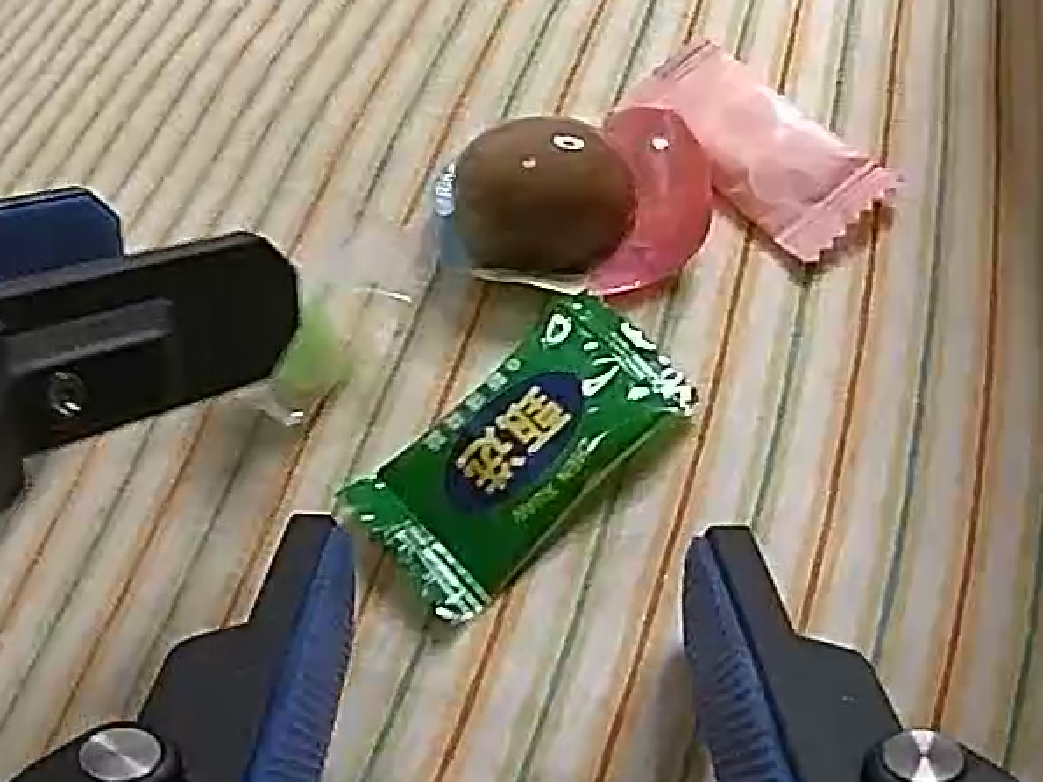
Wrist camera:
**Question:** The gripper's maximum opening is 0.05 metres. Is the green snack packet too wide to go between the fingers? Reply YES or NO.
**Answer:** NO

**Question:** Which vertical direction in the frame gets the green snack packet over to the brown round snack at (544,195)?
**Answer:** up

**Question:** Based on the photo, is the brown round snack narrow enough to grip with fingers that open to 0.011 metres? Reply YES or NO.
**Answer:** NO

